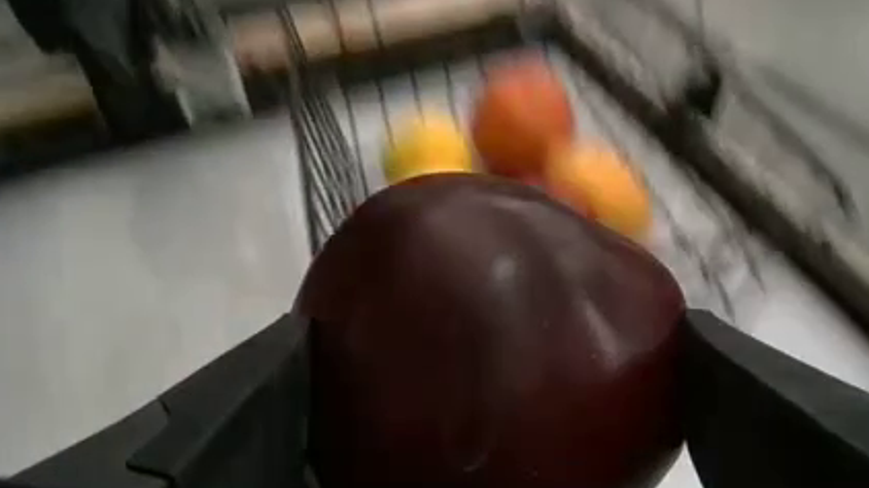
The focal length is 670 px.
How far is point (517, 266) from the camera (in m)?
0.090
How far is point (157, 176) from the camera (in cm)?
45.3
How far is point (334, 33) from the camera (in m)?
0.525
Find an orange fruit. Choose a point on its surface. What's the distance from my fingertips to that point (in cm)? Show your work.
Where the fingertips would meet: at (494, 346), depth ≈ 10.9 cm
Orange fruit: at (526, 112), depth ≈ 35.5 cm
Forward = object depth − fingertip depth = 35.5 − 10.9 = 24.6 cm
Right of the fingertips ≈ 4.1 cm
Down from the fingertips ≈ -8.2 cm
Distance = √(forward² + right² + down²) = √(24.6² + 4.1² + (-8.2)²) = 26.3 cm
